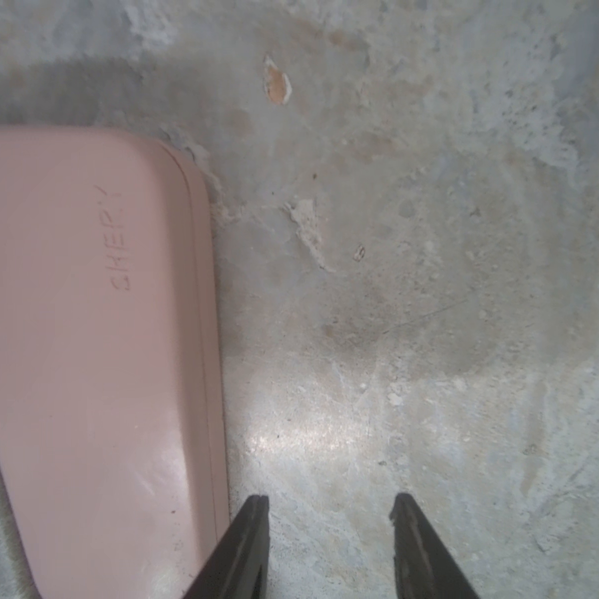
How far away from the fingertips is the pink case at (68, 215)?
Options: 10 cm | 18 cm
10 cm
